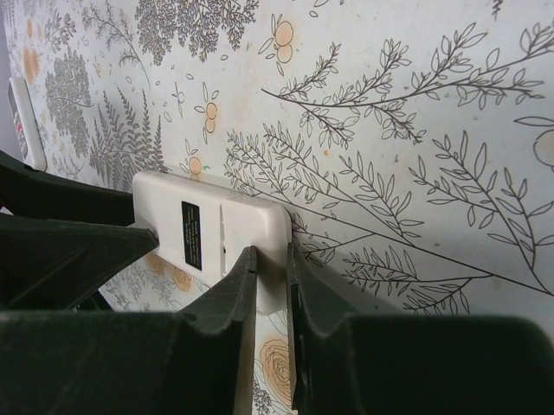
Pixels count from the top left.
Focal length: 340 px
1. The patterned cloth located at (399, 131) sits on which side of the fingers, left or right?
Right.
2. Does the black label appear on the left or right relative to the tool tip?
Left.
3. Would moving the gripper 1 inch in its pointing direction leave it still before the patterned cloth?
No.
